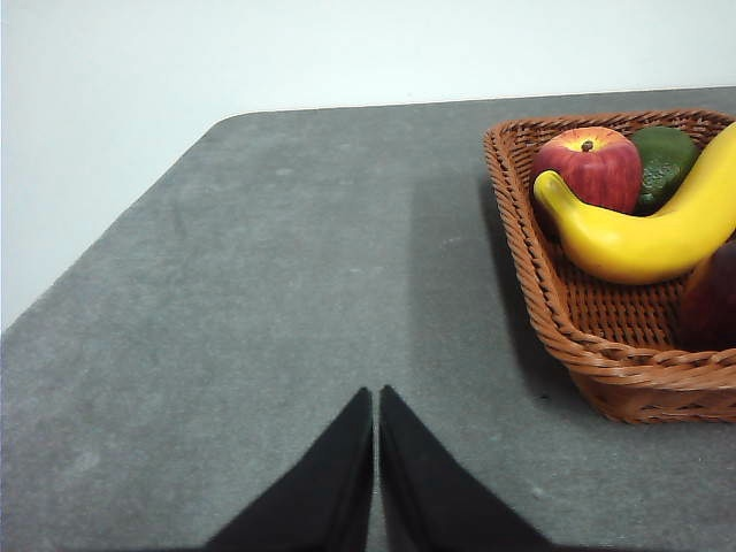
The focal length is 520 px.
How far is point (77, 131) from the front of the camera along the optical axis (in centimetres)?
74.7

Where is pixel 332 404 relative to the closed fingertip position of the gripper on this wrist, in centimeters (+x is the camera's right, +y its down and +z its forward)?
(-2.4, 3.7, 15.0)

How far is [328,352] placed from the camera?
0.306 m

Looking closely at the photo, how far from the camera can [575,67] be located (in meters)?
0.675

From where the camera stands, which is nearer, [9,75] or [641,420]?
[641,420]

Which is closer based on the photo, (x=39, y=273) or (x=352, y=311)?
(x=352, y=311)

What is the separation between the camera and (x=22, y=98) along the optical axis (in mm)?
722

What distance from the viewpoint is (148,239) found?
1.428ft

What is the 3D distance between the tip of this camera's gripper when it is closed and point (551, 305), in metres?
0.131

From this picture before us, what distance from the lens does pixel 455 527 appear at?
0.070 metres

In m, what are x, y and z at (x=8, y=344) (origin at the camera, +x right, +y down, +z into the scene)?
(-0.234, 0.043, 0.333)

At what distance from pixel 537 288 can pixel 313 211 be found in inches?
10.29

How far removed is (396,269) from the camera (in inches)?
14.71

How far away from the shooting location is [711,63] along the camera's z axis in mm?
668

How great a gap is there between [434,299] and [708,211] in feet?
0.545

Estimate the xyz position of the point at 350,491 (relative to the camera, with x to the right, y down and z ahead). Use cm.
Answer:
(-0.4, 3.5, 8.6)

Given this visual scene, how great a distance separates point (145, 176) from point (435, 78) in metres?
0.444

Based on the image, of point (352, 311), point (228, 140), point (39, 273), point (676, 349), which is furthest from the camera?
point (39, 273)

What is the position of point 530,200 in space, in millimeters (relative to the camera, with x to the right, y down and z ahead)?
(103, -51, 349)

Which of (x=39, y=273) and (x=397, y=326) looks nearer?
(x=397, y=326)

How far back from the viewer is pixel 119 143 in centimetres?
75.3

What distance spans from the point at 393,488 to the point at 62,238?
0.898 meters

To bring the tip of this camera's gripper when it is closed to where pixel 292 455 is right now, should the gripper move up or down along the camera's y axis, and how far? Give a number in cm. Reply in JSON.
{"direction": "down", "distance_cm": 5.6}

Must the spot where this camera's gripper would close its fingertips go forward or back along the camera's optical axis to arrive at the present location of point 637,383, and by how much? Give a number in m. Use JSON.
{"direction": "forward", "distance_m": 0.076}

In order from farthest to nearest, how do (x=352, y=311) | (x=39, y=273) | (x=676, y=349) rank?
(x=39, y=273), (x=352, y=311), (x=676, y=349)

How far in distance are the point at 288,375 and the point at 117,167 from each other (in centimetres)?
62.2

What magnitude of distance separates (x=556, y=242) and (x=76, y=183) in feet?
2.398
